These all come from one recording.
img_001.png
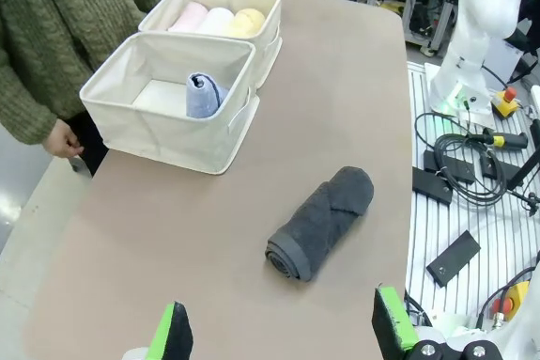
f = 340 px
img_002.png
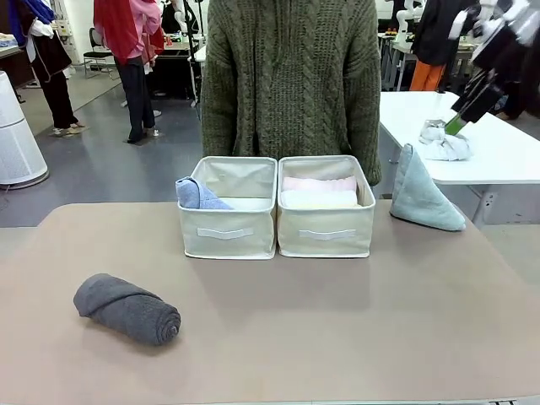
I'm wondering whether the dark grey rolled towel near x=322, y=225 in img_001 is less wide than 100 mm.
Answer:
Yes
